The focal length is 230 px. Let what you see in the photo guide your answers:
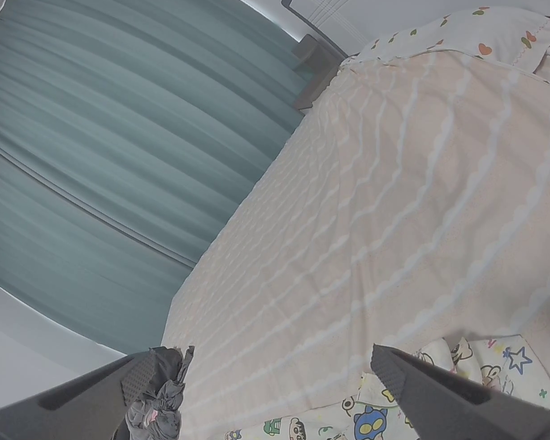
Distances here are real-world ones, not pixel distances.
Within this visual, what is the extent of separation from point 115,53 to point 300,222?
1585 millimetres

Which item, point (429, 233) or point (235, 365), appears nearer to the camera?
point (429, 233)

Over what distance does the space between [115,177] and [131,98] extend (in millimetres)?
552

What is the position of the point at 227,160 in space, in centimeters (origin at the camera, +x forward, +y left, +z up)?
(153.1, 31.4, 40.7)

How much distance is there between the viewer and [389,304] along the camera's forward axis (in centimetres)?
30.0

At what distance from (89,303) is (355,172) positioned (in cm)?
246.8

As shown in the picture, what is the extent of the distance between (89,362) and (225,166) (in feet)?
8.032

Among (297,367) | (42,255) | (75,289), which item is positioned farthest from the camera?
(75,289)

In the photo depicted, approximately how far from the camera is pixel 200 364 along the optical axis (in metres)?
0.684

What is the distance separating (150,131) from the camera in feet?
4.432

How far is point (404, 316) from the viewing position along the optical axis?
0.273 m

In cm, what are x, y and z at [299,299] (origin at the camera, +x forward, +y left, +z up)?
(47.3, -5.4, -16.7)

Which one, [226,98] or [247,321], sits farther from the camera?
[226,98]

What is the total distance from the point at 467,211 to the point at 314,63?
1363mm

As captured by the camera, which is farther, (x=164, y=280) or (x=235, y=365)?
(x=164, y=280)

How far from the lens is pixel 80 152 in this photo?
1.280m

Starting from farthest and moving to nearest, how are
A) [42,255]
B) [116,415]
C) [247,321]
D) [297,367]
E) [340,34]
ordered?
[42,255], [340,34], [247,321], [297,367], [116,415]

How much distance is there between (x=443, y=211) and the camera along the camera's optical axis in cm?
29.3

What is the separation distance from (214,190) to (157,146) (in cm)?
49.5

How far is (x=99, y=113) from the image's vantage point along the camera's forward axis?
122.2 centimetres

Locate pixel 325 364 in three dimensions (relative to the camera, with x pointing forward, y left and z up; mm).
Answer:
(327, -85, -228)

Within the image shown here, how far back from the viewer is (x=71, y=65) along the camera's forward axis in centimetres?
103.8

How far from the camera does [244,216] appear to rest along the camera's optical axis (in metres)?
1.172
